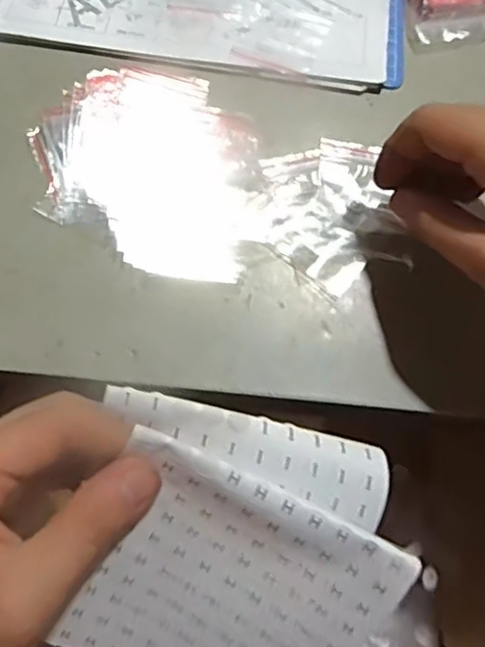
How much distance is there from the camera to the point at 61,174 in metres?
0.32

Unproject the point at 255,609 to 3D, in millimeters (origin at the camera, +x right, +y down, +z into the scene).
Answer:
(3, 113, 295)

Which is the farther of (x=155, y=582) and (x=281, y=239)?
(x=281, y=239)

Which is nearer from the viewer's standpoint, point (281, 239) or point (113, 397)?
point (113, 397)

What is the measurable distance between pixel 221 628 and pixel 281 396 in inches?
3.82

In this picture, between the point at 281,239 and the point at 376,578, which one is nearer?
the point at 376,578

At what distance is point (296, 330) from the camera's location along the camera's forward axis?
1.041 feet

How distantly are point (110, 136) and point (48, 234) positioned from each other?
65mm

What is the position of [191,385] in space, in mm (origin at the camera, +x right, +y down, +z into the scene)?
(-26, 27, 312)

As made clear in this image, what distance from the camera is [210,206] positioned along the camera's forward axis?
32.6 centimetres

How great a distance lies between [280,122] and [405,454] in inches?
9.15

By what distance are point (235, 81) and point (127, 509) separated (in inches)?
9.22

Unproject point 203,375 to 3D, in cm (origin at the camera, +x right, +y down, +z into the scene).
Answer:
(-2.0, 2.2, 31.3)

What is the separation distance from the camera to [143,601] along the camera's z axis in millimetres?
297

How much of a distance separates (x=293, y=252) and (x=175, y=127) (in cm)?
9.7

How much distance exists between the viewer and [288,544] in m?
0.28

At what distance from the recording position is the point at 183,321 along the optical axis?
313 millimetres

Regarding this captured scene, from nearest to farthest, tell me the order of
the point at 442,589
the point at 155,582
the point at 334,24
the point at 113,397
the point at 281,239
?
the point at 113,397, the point at 155,582, the point at 281,239, the point at 334,24, the point at 442,589

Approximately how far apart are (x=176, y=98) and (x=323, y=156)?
0.299 ft

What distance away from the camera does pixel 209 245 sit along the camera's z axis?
1.050ft

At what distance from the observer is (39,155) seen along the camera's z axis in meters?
0.33

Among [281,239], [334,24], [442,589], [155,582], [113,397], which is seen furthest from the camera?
[442,589]

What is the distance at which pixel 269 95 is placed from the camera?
1.139ft
